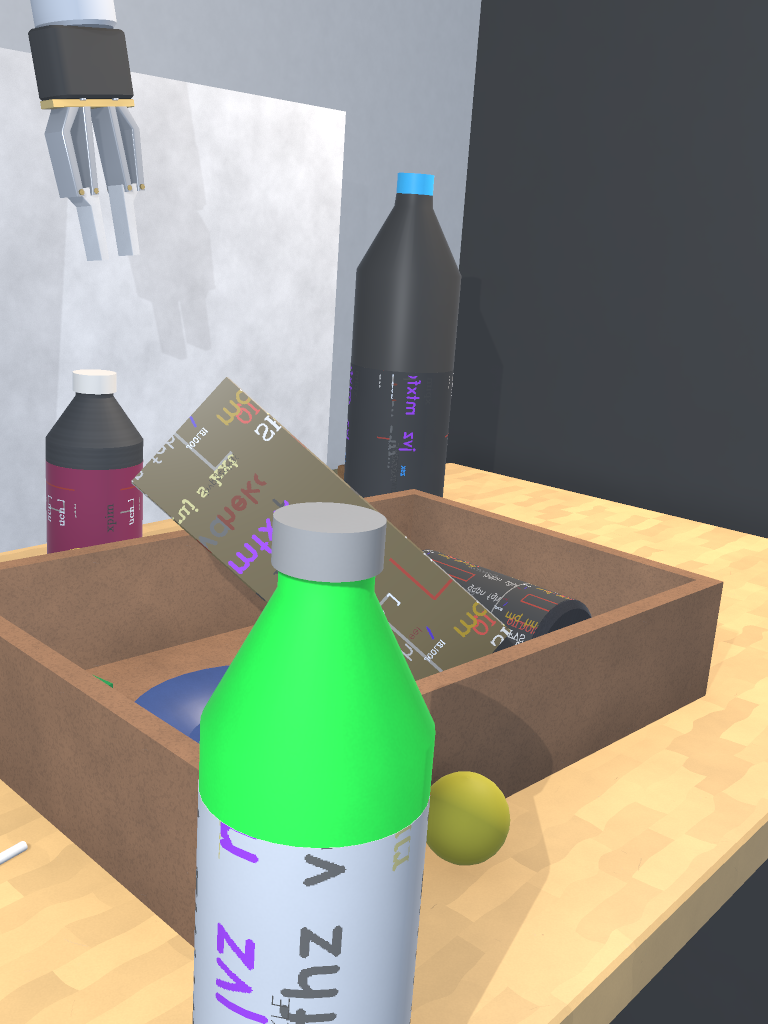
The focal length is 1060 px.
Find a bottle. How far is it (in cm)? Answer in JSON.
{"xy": [313, 795], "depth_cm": 26.5}
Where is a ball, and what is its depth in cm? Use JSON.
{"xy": [466, 818], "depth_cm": 44.9}
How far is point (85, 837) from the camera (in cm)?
45.5
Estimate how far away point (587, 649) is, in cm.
54.8
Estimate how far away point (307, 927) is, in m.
0.275
